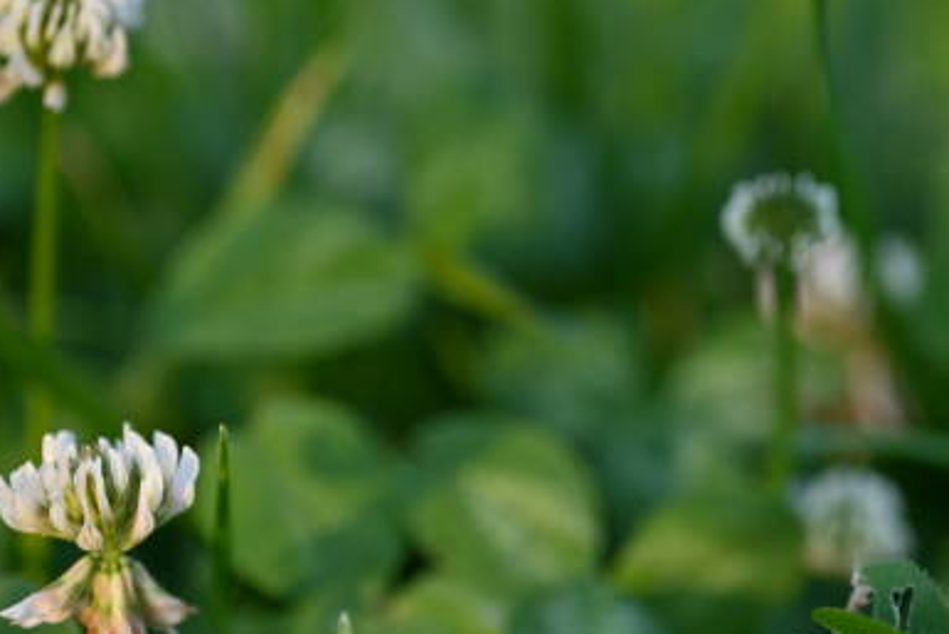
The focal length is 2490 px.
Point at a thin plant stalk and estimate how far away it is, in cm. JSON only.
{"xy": [43, 294], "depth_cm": 25.5}
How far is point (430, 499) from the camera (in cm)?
26.6
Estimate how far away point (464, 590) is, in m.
0.255
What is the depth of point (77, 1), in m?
0.230
